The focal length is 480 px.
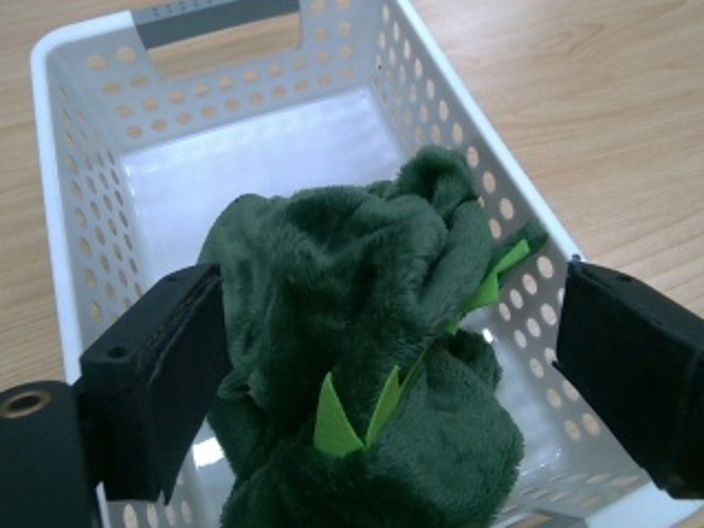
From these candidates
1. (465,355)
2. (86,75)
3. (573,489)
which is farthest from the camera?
(86,75)

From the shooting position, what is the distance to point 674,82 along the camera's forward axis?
0.31 metres

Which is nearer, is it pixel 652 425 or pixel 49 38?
pixel 652 425

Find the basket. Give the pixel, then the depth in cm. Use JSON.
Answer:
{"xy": [100, 122], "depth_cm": 24.5}

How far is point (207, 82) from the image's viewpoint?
0.25m

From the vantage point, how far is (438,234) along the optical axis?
5.74 inches

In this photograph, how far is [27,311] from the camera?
0.23 m

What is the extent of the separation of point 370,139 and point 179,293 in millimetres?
217

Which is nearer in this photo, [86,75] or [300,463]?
[300,463]

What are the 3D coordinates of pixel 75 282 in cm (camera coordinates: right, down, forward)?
(-9.5, 0.6, 16.2)

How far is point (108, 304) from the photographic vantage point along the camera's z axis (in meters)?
0.18

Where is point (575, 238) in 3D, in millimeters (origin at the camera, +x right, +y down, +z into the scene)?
(120, -14, 257)

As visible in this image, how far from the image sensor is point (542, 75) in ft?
1.02

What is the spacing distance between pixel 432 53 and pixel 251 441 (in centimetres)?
17.9

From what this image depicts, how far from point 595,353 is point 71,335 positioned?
14.8 centimetres

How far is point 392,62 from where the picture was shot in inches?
9.93

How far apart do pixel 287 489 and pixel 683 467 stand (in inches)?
3.61

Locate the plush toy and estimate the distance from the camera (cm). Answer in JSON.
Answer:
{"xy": [361, 289], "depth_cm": 13.2}

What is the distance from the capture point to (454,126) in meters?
0.21
